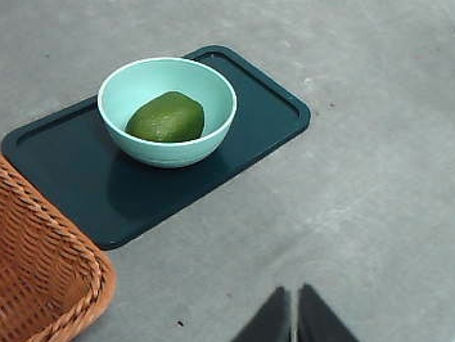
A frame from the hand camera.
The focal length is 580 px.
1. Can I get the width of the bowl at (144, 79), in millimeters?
116
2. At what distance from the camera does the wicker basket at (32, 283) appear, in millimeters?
426
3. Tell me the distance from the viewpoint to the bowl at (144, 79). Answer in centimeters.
55.1
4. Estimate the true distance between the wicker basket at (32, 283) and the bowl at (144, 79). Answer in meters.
0.214
